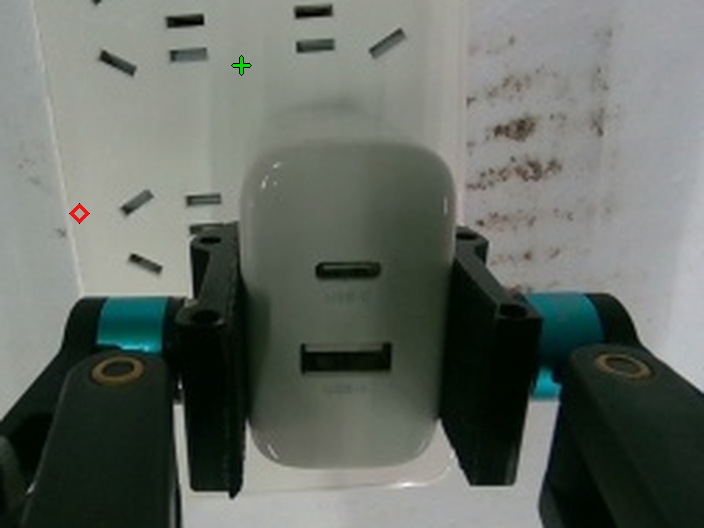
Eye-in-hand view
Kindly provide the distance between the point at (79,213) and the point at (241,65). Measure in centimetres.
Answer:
Roughly 4.6 centimeters.
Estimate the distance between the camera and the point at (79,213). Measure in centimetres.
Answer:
Roughly 12.4 centimeters.
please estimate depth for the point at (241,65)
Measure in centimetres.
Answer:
Roughly 11.9 centimeters.
